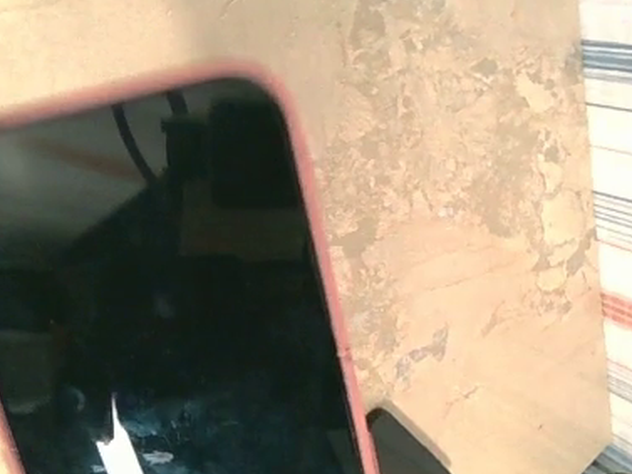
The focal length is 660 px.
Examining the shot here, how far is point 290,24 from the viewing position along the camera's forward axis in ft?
1.12

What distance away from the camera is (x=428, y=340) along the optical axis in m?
0.51

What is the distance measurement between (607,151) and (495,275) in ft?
0.43

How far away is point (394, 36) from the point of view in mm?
387

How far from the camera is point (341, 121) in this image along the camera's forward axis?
1.256 feet

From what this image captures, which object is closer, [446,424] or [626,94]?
[626,94]

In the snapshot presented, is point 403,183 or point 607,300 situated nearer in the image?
point 403,183

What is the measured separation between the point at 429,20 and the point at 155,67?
0.18 m

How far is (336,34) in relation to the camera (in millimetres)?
362

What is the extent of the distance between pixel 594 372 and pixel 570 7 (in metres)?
0.40

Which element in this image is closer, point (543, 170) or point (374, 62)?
point (374, 62)

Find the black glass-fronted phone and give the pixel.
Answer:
(163, 394)

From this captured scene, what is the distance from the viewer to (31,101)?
0.28m

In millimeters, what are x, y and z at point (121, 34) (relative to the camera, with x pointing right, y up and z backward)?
(-86, 90, -290)

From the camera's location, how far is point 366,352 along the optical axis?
46.5 centimetres

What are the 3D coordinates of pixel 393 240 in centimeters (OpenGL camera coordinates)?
(5.1, -0.3, -44.4)

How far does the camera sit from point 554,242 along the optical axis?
0.57 m

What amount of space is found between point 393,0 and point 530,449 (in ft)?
1.62
